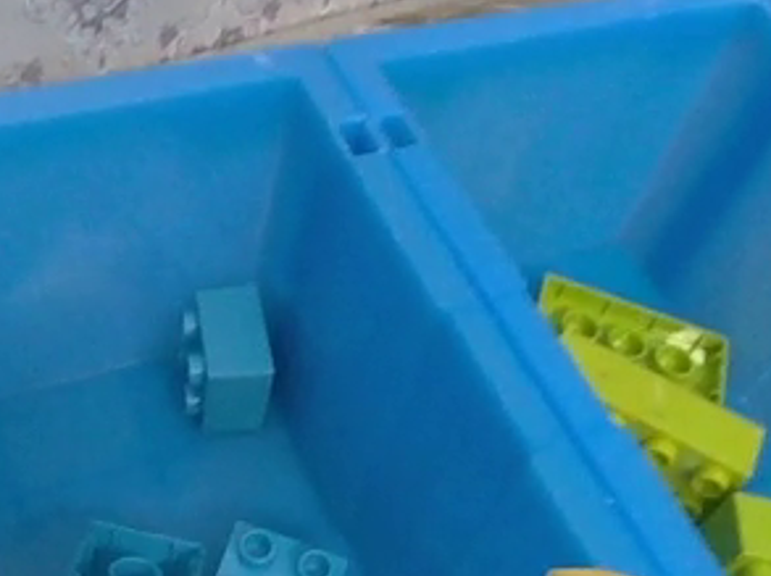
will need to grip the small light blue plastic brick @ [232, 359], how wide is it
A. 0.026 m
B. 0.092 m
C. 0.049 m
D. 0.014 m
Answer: A.
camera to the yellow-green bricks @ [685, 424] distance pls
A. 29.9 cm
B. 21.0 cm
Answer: A.
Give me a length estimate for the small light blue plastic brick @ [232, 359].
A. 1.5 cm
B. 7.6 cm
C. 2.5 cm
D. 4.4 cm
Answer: D.
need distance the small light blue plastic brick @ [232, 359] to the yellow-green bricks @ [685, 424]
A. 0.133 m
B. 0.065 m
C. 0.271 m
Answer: A.
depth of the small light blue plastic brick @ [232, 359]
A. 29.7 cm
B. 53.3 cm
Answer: A.
